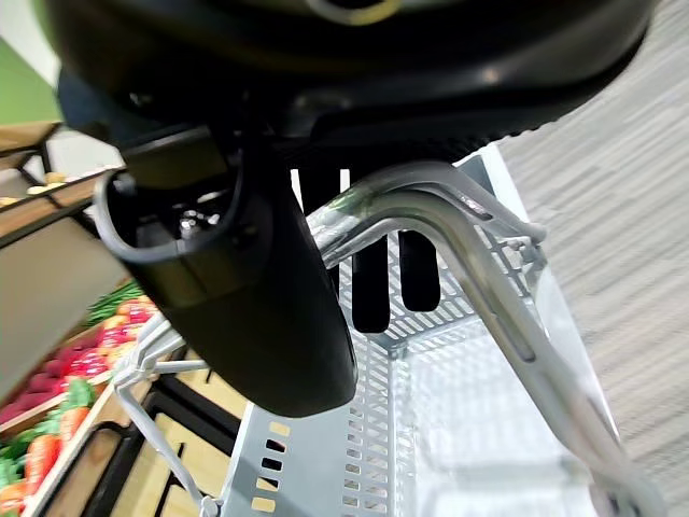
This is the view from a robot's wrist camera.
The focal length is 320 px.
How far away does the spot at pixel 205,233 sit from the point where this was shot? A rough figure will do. 2 in
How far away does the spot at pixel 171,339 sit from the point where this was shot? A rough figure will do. 7 in
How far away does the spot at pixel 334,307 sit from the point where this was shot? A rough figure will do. 3 in
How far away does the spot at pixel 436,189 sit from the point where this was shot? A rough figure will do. 3 in
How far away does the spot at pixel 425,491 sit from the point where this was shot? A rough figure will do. 13 in
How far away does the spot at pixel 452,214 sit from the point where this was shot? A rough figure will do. 3 in
